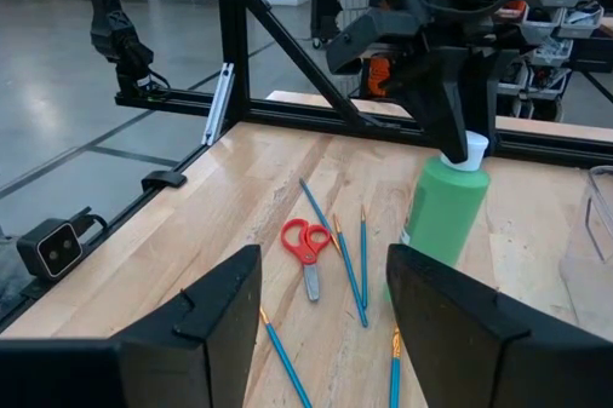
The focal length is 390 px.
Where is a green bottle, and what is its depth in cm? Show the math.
Position in the image: (451, 188)
Edge pixels: (418, 180), (479, 206)
Size in the image = √((479 − 418)² + (206 − 180)²) = 66 px
Physical size ≈ 4.8 cm
Distance = focal length × physical size / size in the image = 390 × 4.8 / 66 = 28.4 cm
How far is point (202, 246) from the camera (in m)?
0.443
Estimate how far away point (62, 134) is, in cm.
275.1
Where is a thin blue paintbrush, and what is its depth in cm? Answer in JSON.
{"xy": [341, 239], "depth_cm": 45.0}
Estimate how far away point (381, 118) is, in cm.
70.5
